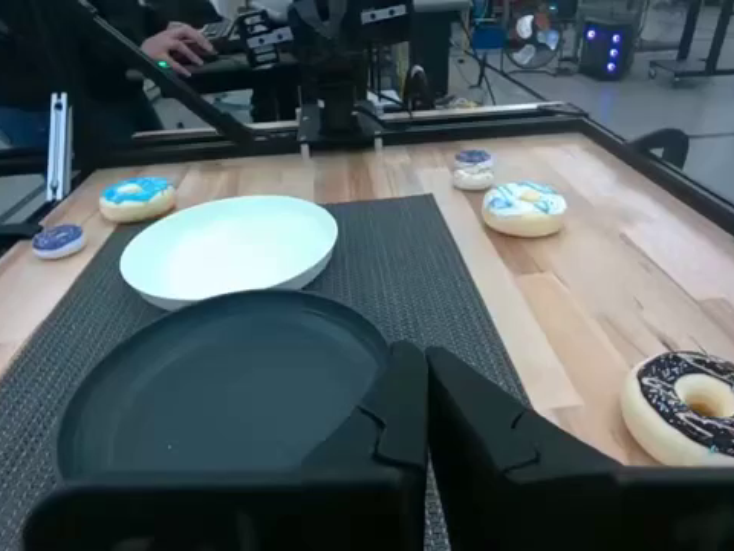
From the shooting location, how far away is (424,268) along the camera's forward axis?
1.463 feet

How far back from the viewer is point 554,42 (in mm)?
3806

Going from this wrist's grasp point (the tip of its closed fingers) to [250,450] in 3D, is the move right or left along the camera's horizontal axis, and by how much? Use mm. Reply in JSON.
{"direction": "left", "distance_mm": 78}

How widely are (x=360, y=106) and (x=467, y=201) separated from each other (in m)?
0.272

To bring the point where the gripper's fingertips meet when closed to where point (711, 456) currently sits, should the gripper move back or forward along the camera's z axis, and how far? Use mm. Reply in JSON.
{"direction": "forward", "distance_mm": 128}

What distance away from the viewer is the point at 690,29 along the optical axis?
12.566 ft

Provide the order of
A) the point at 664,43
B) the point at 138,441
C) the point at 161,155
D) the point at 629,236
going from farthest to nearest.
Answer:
the point at 664,43 → the point at 161,155 → the point at 629,236 → the point at 138,441

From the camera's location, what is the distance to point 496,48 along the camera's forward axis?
382.4 centimetres

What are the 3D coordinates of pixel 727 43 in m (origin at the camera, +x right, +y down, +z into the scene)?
(2.861, -1.841, 3.871)

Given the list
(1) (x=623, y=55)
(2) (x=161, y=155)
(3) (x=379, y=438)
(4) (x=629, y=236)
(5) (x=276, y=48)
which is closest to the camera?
(3) (x=379, y=438)

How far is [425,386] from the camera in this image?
3.31 inches

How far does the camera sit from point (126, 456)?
0.914 feet

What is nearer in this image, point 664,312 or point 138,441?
point 138,441

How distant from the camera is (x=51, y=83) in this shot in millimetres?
657

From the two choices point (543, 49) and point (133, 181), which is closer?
point (133, 181)

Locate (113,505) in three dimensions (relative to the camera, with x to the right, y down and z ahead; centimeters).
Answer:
(-1.8, 1.7, 3.6)

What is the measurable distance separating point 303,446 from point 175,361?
4.89 inches

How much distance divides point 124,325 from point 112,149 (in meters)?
0.437

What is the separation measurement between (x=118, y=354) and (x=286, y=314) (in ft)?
0.378

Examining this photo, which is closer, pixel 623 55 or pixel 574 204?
pixel 574 204

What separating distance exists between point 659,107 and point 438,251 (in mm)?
3543

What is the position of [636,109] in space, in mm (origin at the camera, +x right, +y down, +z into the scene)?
(1794, -1103, 3257)

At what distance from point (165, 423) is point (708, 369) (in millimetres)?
320

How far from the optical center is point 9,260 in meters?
0.507

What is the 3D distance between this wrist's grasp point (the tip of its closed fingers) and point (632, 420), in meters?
0.218

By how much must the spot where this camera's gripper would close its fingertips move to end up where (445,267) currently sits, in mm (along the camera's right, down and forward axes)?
(58, -27, 335)

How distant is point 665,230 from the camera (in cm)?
47.6
